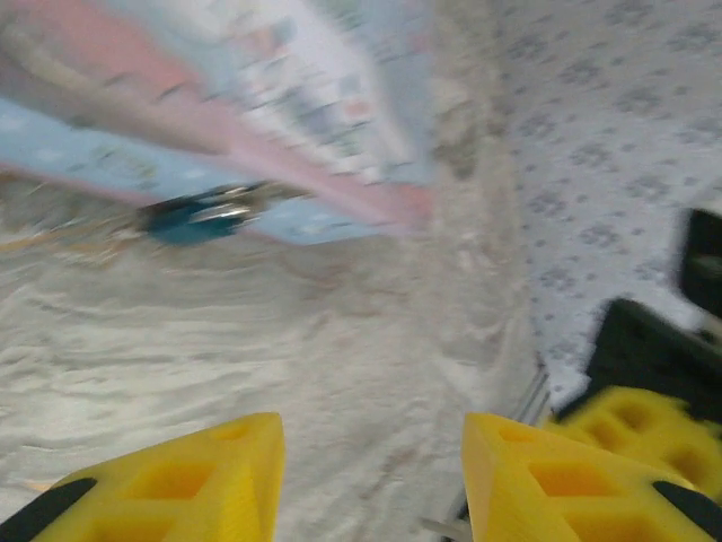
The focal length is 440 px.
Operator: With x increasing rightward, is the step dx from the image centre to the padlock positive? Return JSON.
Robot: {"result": "no"}
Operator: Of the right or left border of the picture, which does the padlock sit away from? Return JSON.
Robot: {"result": "right"}
